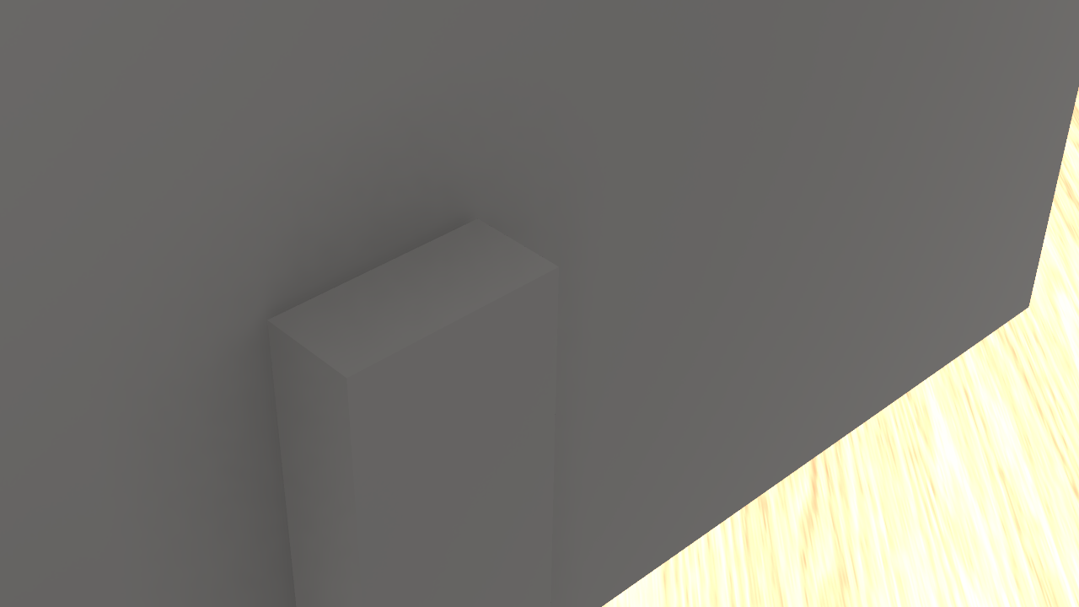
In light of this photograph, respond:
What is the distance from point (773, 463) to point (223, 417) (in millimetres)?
223

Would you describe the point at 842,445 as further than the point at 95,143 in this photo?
Yes

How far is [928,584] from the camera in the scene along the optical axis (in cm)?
65.8

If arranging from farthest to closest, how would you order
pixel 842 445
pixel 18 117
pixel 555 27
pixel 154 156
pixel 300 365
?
1. pixel 842 445
2. pixel 555 27
3. pixel 300 365
4. pixel 154 156
5. pixel 18 117

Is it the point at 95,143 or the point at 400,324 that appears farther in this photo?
the point at 400,324

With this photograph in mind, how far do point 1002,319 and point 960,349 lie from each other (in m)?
0.026

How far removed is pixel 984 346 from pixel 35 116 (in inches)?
23.71

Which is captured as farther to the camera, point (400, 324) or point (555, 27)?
point (555, 27)

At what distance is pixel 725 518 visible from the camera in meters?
0.497

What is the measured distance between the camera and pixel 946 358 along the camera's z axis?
0.560m

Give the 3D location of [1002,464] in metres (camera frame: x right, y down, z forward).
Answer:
(0.202, 0.070, 0.719)

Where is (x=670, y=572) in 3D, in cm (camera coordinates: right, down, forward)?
(5.3, 10.8, 66.2)

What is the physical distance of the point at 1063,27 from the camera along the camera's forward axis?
0.513 metres

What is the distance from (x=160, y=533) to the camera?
32.9 centimetres

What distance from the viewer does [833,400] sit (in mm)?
513

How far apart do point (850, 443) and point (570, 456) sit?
1.097 feet

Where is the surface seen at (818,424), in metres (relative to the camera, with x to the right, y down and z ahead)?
(0.087, 0.038, 0.513)

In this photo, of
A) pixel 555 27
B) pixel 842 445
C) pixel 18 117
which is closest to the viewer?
pixel 18 117

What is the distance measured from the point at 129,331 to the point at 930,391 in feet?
1.729

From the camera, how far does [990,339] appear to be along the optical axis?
2.605 feet

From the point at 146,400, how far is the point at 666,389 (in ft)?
0.555

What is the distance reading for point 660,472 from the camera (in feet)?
1.502

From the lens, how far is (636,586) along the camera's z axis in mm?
655
